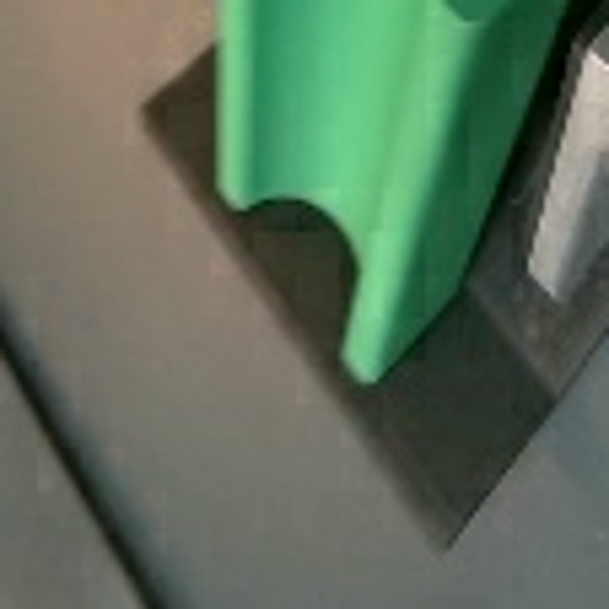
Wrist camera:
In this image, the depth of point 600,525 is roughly 22 centimetres.
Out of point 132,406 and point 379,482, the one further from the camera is point 132,406.
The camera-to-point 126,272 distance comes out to 30 centimetres.
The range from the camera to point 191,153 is 23 centimetres.
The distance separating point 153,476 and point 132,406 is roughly 2 centimetres.
